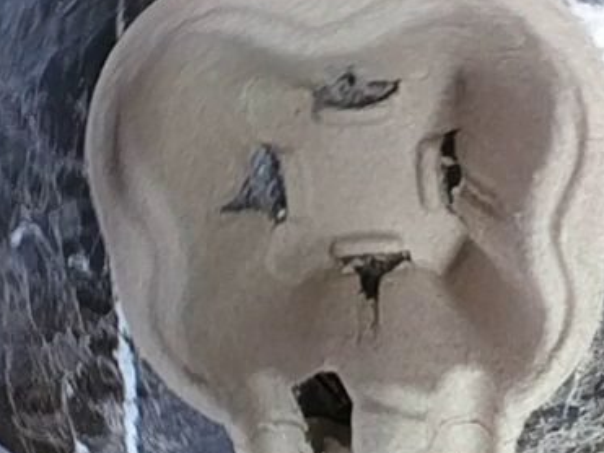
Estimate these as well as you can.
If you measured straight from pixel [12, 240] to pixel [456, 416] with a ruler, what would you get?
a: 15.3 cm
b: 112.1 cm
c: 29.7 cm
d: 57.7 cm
a

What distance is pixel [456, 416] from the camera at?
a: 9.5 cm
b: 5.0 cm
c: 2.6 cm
a

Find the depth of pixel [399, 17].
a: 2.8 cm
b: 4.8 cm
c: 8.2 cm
c

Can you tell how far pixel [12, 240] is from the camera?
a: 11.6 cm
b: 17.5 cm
b

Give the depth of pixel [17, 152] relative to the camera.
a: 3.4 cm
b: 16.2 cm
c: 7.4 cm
b

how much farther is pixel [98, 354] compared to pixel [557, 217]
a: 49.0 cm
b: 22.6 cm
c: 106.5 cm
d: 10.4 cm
d

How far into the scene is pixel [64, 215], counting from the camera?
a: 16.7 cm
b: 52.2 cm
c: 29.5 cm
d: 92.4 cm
a

